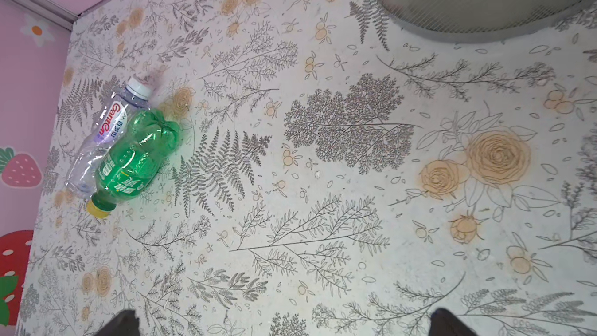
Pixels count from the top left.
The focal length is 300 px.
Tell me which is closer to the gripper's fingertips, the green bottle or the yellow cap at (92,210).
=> the green bottle
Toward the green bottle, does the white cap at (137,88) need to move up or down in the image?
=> down
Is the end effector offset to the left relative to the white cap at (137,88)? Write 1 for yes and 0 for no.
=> 0
